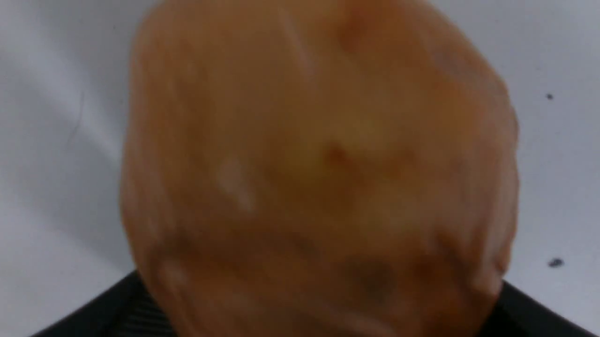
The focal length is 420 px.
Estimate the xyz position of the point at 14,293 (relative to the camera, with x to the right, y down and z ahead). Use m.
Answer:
(-0.089, 0.037, 0.131)

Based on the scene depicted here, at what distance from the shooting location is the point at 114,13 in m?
0.116

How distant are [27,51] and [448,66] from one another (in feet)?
0.391

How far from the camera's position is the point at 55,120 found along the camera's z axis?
12.1cm

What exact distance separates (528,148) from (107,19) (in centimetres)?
13.1

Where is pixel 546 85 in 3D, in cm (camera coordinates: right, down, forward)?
(7.5, -2.7, 13.0)

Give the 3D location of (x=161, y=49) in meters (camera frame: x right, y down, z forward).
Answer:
(-0.040, -0.035, 0.121)

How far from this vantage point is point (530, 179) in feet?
0.452

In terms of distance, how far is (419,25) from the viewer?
124mm

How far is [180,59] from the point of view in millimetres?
121

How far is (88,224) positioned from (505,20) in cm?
13.7

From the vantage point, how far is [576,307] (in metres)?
0.153

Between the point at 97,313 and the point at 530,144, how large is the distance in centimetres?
12.9

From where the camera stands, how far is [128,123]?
0.124 m

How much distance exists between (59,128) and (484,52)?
0.412 feet

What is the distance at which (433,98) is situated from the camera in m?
0.126

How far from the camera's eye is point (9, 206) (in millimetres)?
124
